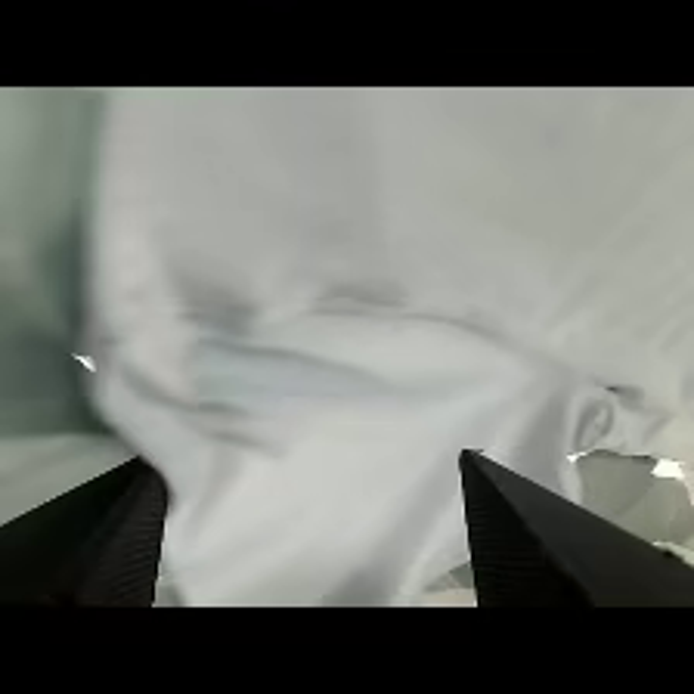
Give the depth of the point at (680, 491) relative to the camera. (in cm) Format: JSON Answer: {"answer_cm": 42.3}
